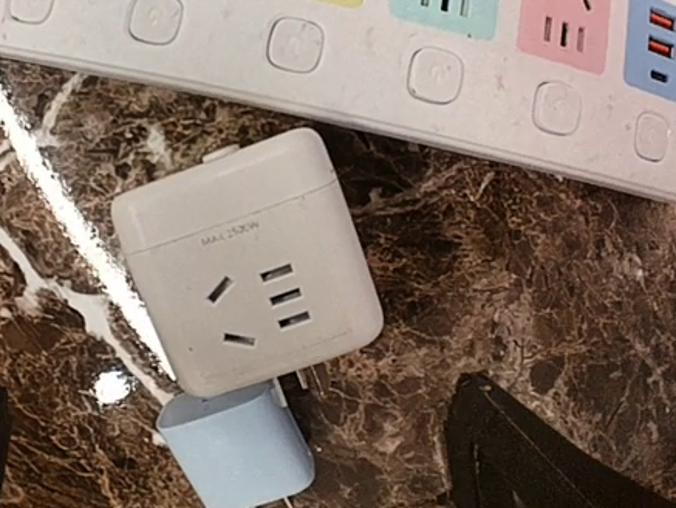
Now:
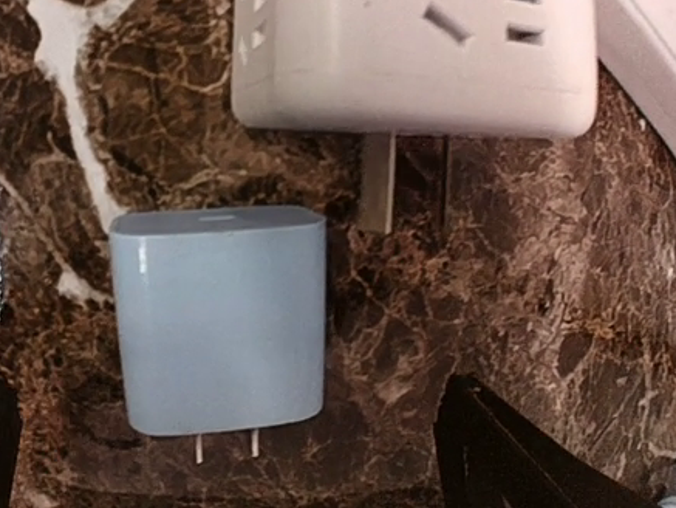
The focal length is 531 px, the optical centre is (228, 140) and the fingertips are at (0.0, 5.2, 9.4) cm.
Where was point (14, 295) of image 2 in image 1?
[132, 452]
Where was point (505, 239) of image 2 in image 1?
[439, 327]
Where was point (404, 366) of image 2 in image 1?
[390, 428]
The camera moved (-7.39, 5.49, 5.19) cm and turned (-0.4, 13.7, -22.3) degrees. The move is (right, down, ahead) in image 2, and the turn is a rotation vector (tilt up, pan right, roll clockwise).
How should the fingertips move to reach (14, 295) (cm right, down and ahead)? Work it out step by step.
In image 1: (132, 452)
Lens distortion: too large to triangulate
Depth ≈ 11.4 cm
Right of the camera ≈ -5.0 cm
Down from the camera ≈ 3.6 cm
From the fingertips = (right, down, depth) - fingertips = (-5.0, 3.6, 11.4) - (0.0, 5.2, 9.4) = (-5.0, -1.6, 2.0) cm
If I closed now, would that point be between the fingertips? no
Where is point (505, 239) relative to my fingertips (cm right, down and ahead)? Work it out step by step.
In image 1: (439, 327)
Lens distortion: significant, but it mostly cancels in the depth
Without the rotation = (439, 327) rotated by (0.4, -13.7, 22.3) degrees = (225, 354)
Disparity in x = 225 - 505 = -280 px
Pixels from centre = 225 - 228 = -3 px
Depth = (focal length · move right - pixels from centre · move ahead) / disparity = (531 · (-7.39) - (-3) · 5.19) / (-280) = (-3924.09 - (-15.57)) / (-280) = -3908.52 / (-280) = 14.0 cm
Right of the camera ≈ 8.2 cm
Down from the camera ≈ 2.9 cm
From the fingertips = (right, down, depth) - fingertips = (8.2, 2.9, 14.0) - (0.0, 5.2, 9.4) = (8.2, -2.3, 4.6) cm
If I closed now, would that point be between the fingertips? no
